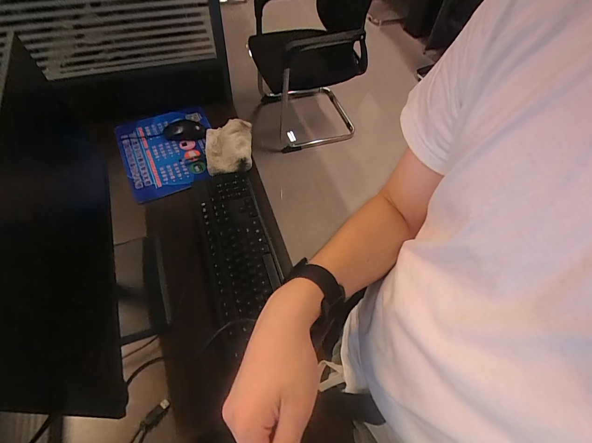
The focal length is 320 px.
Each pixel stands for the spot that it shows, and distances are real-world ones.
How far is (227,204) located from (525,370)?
0.649 metres

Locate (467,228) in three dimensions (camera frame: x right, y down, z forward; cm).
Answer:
(12.4, 0.5, 23.1)

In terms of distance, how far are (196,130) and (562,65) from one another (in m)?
0.829

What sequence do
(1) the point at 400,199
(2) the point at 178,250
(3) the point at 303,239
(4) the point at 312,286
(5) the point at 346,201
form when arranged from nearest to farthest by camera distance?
(4) the point at 312,286, (1) the point at 400,199, (2) the point at 178,250, (3) the point at 303,239, (5) the point at 346,201

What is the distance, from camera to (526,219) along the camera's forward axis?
193mm

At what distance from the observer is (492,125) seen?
0.216 m

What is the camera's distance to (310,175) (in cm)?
180.9

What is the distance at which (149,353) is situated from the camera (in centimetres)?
57.5

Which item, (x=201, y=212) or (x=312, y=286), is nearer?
(x=312, y=286)

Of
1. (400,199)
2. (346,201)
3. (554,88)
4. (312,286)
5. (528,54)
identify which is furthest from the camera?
(346,201)

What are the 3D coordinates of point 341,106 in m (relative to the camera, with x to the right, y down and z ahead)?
(0.319, -0.807, 2.252)

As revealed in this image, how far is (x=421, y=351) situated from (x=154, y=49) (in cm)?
84.2

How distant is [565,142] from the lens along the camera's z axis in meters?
0.176

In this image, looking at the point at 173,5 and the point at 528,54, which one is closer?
the point at 528,54

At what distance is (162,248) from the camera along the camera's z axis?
68.5 centimetres

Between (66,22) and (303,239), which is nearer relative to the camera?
(66,22)

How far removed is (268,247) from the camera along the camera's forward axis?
70.1 centimetres

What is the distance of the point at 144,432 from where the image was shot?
514 millimetres

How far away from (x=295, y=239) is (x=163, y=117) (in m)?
0.932

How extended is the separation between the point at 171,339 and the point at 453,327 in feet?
1.693

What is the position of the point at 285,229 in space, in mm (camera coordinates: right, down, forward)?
(-52, 40, 1659)

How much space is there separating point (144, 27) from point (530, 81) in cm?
80.1

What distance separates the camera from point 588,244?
16.4 centimetres
